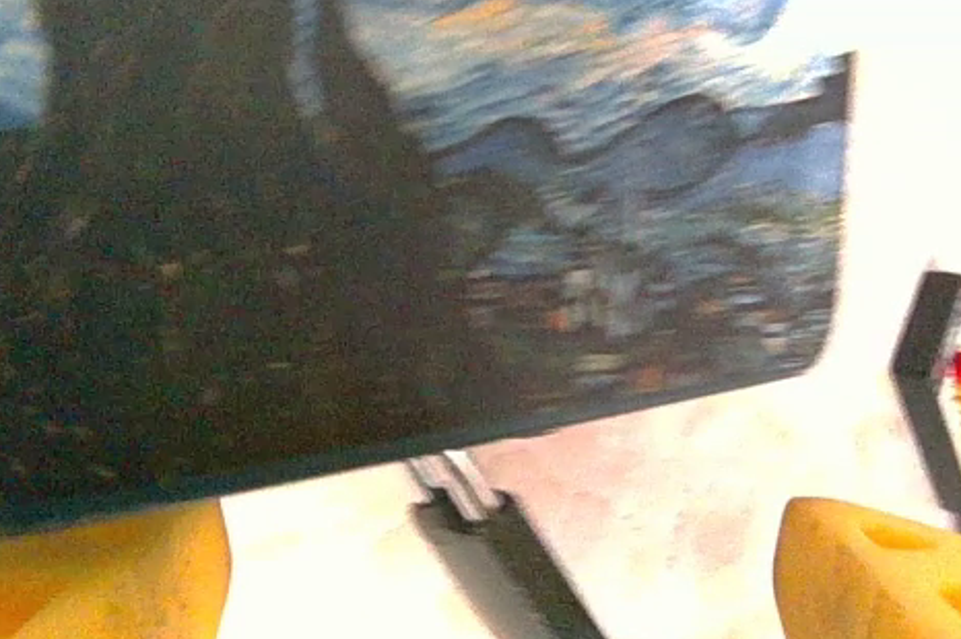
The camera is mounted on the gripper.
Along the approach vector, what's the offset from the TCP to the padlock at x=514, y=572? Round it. It's 0.01 metres.
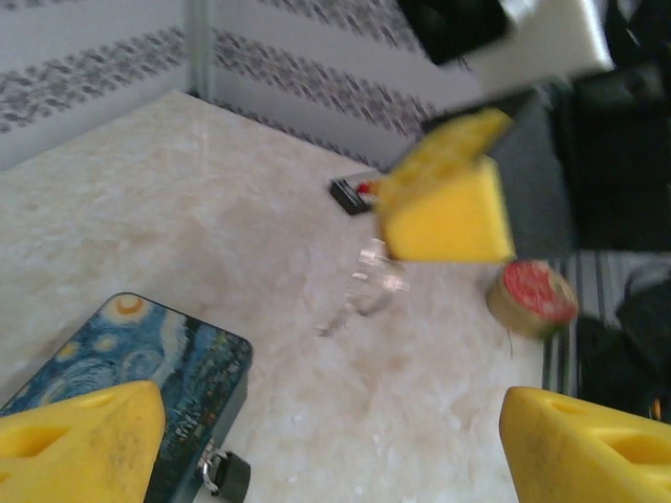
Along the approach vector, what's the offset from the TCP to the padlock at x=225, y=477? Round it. It's 0.13 metres.
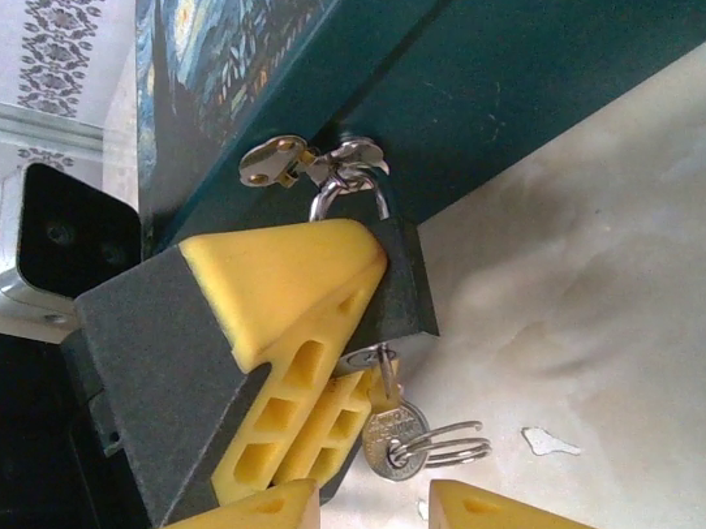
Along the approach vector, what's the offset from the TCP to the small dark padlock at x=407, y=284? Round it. It's 0.03 metres.
